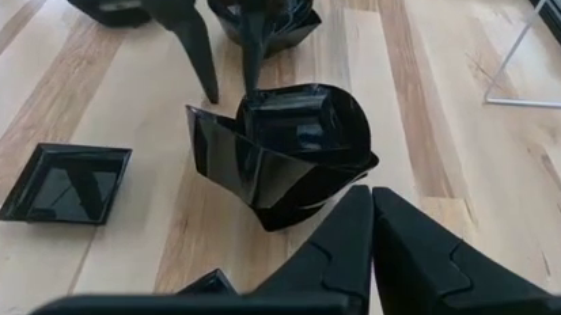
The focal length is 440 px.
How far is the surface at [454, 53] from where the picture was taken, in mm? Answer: Roughly 466 millimetres
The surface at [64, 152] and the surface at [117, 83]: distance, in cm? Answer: Roughly 9.0 centimetres
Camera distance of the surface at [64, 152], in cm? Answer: Roughly 32.4 centimetres
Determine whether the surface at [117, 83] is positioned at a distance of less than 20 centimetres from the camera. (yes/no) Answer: No
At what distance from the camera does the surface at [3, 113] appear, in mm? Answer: Roughly 358 millimetres
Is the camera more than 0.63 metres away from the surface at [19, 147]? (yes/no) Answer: No
